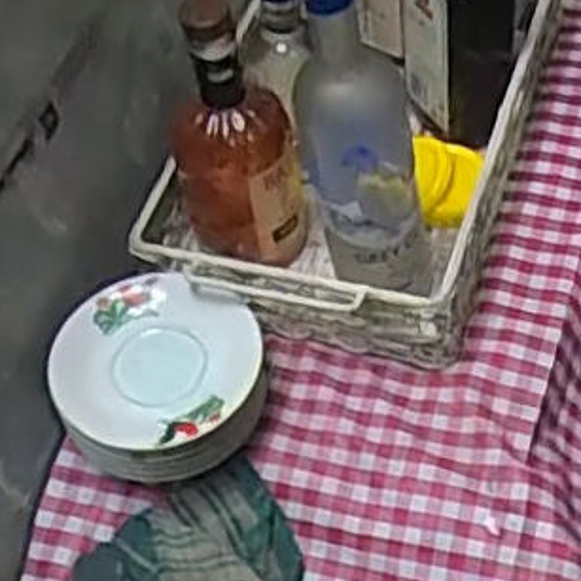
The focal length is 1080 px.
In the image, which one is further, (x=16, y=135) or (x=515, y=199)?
(x=515, y=199)

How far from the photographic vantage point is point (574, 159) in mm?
931

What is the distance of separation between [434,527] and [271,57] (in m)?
0.38

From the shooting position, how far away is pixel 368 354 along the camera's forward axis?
0.84 m

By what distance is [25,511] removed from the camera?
0.82 m

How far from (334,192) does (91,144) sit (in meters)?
0.19

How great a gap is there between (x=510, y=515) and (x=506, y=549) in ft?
0.08

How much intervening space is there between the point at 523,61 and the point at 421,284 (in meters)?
0.21

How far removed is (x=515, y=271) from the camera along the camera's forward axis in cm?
87.0

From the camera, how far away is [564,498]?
76.5cm

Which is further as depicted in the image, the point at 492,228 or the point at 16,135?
the point at 492,228

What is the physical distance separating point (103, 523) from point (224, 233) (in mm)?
250

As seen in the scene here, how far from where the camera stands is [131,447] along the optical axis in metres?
0.74

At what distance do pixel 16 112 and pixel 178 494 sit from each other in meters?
0.28

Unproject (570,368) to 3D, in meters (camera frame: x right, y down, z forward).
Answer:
(0.222, 0.061, 0.837)

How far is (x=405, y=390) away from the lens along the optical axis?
2.686ft

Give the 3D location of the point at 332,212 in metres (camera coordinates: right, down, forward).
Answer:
(0.030, -0.054, 0.765)

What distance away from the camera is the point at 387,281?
32.66 inches

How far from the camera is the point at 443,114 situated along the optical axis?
93.3cm

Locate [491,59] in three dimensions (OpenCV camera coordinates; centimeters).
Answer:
(16.5, -18.8, 89.5)
